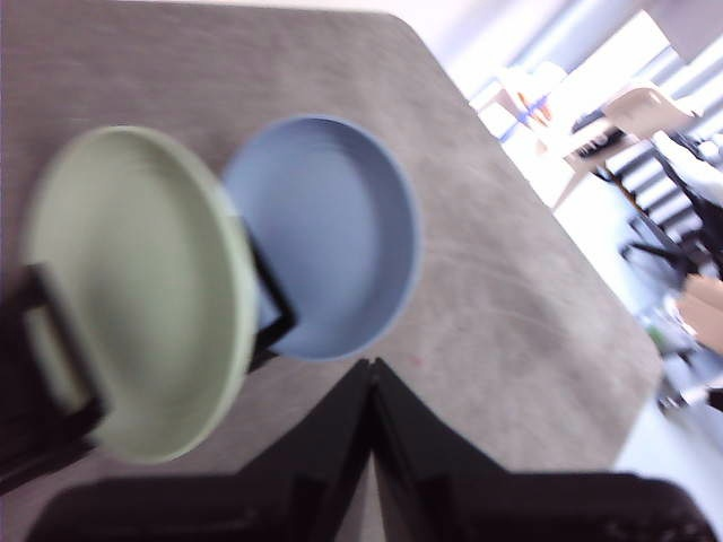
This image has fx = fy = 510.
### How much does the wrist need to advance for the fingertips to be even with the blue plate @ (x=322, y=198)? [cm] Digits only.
31

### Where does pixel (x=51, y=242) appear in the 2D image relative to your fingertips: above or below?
above

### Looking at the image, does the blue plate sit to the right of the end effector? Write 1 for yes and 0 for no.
0

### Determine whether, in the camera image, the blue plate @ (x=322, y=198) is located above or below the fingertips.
above

